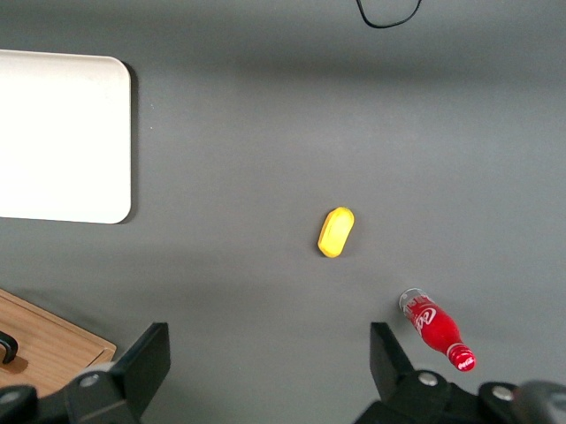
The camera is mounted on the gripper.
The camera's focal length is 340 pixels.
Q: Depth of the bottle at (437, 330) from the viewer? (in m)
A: 0.467 m from the camera.
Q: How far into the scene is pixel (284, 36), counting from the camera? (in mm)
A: It's 536 mm away.
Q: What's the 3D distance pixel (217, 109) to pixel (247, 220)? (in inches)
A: Roughly 7.3 in in a straight line.
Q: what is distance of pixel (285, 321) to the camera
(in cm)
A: It's about 59.7 cm away.
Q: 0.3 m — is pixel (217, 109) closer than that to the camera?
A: No.
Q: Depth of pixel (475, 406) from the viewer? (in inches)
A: 3.5 in from the camera.
